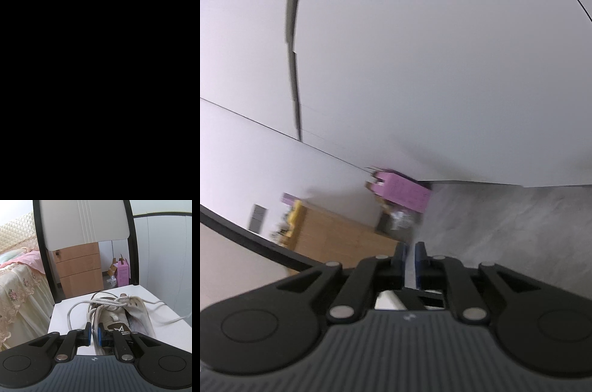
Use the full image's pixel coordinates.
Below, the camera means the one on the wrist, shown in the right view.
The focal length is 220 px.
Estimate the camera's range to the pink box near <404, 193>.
The depth is 1156 mm.
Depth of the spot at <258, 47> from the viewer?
Estimated at 353 mm.
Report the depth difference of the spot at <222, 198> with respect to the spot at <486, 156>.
Estimated 610 mm.
